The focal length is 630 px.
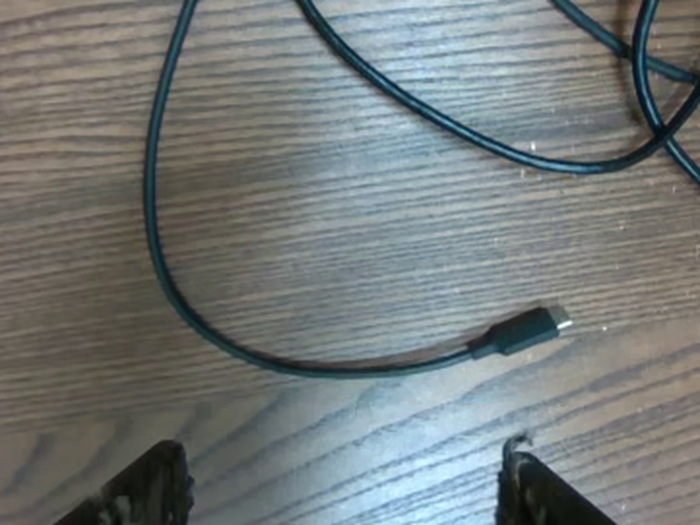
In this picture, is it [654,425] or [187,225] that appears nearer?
[187,225]

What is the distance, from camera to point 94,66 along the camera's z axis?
0.219 meters

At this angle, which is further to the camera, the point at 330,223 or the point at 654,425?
the point at 654,425

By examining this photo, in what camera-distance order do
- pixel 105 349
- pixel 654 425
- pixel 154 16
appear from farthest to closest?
pixel 654 425, pixel 105 349, pixel 154 16

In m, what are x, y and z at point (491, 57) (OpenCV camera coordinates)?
(0.052, -0.075, 0.229)

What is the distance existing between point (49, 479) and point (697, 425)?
0.269 meters

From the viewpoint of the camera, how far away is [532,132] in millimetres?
236

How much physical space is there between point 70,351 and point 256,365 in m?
0.070

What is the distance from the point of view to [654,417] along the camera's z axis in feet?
0.871

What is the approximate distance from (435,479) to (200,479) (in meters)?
0.096

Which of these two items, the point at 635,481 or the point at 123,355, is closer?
the point at 123,355

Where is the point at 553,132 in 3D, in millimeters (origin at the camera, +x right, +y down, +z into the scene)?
(77, -49, 236)

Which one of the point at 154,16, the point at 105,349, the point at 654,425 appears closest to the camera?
the point at 154,16

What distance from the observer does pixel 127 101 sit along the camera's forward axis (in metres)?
0.222

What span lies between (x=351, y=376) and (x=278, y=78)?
11.7cm

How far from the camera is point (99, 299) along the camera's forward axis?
23.6 centimetres

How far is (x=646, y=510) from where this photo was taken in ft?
0.903

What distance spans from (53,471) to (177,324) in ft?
0.259

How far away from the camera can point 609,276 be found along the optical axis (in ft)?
0.821

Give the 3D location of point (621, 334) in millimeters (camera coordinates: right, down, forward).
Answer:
(111, 29, 256)

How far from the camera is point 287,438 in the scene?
25.4 cm

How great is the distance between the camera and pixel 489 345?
0.821 feet

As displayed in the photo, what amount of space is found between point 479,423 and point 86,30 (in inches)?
8.28
